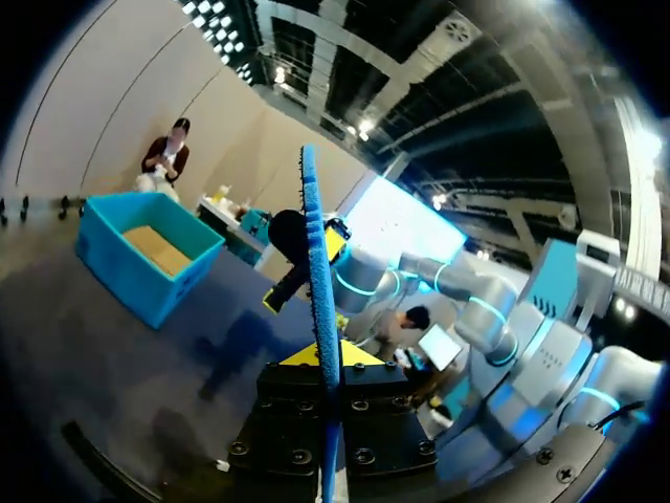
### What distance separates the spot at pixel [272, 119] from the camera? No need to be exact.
221 cm.

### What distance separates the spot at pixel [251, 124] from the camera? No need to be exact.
221 cm.

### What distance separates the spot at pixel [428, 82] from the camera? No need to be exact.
298 cm.

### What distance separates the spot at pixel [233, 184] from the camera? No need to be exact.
234 cm.

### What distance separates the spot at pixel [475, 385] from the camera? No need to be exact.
53 cm.

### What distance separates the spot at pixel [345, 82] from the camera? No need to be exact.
406 cm.

